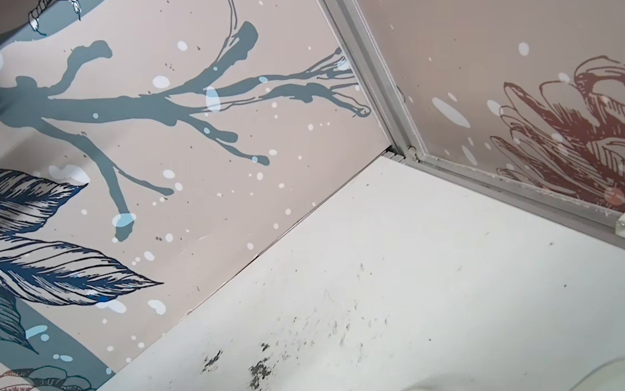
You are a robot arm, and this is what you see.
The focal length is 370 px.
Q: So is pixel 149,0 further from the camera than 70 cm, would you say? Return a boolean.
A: false
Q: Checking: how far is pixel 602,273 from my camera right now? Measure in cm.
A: 23.0 cm
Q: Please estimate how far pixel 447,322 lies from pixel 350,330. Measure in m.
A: 0.092 m
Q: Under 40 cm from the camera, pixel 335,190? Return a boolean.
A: false
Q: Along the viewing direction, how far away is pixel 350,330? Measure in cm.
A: 33.0 cm
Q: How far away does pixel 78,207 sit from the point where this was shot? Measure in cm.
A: 53.5 cm
